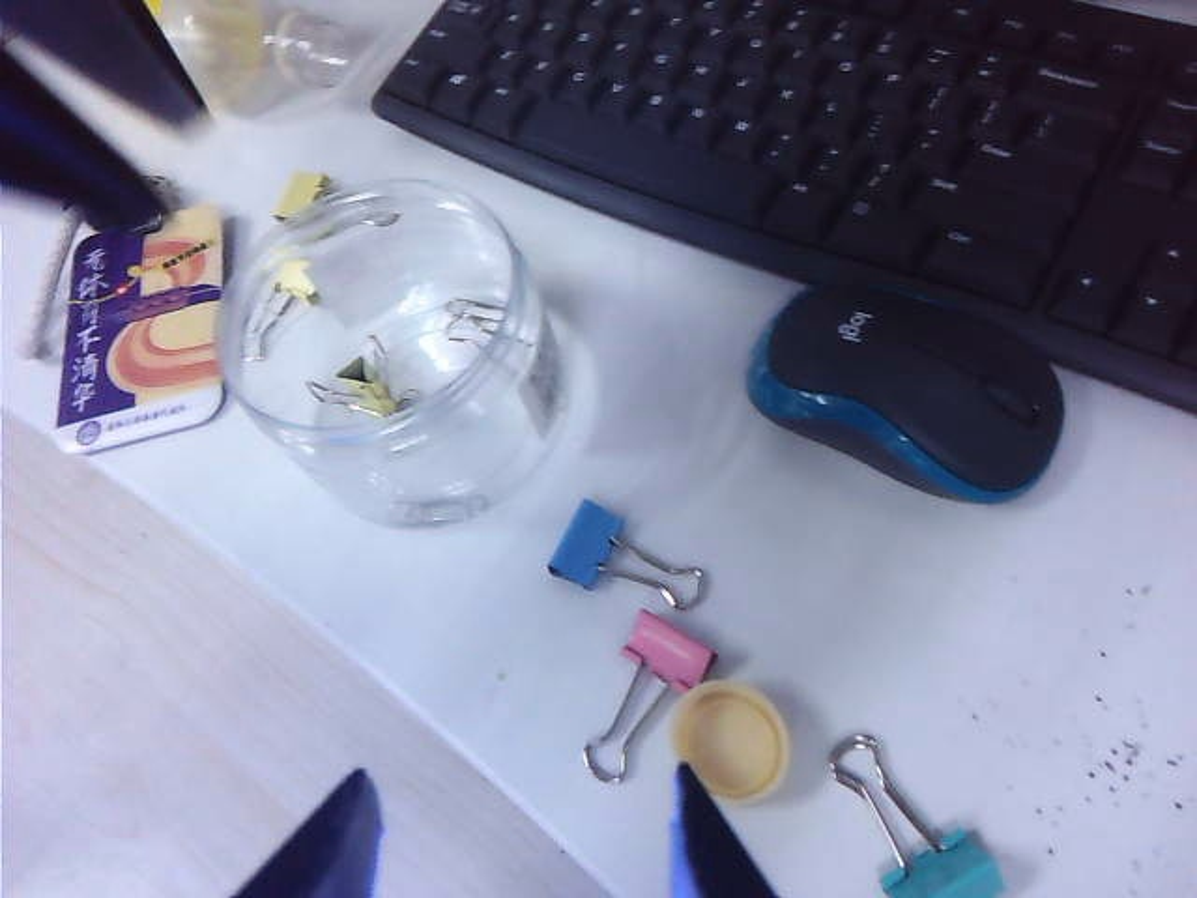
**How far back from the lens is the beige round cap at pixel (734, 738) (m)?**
0.24 m from the camera.

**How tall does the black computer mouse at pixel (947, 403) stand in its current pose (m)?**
I'd say 0.04 m.

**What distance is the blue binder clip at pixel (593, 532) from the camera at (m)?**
Around 0.28 m.

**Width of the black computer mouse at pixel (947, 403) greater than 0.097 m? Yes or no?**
no

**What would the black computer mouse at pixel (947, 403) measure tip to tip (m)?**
Around 0.09 m, longest side.

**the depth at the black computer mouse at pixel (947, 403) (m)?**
The depth is 0.25 m.

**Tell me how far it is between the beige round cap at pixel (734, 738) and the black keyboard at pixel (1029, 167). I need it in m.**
Around 0.22 m, point to point.

